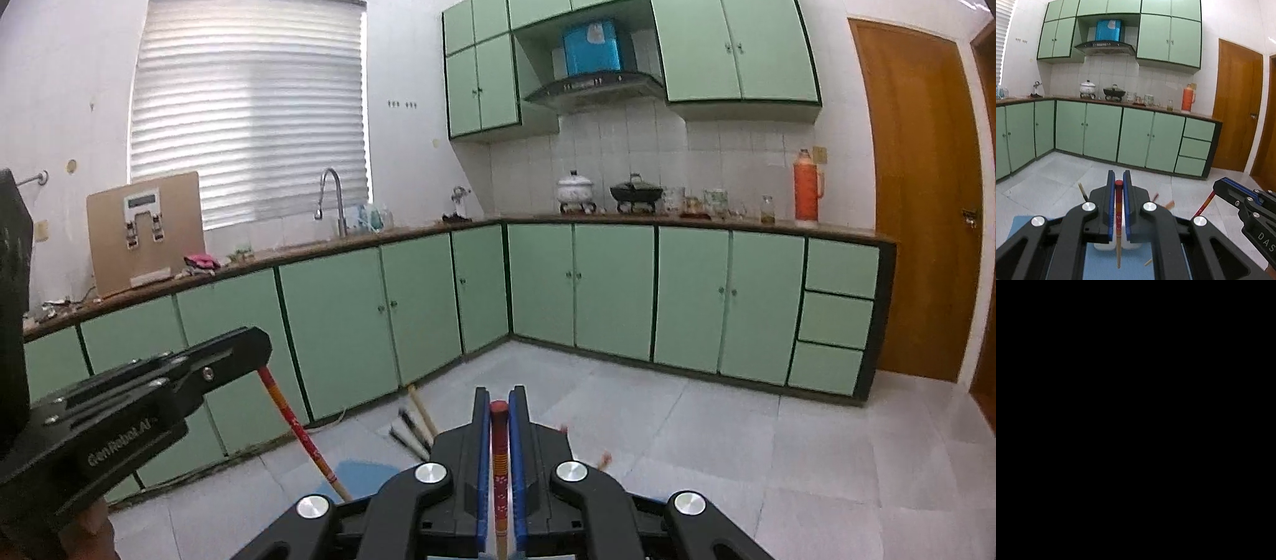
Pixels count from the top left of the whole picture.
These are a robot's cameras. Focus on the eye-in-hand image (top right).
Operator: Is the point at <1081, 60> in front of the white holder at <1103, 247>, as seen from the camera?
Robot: no
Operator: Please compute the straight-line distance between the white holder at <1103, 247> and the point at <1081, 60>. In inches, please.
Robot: about 100.3 in
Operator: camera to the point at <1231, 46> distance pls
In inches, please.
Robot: about 75.5 in
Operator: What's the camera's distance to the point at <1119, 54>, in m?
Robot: about 2.213 m
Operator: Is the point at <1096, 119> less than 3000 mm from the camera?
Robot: yes
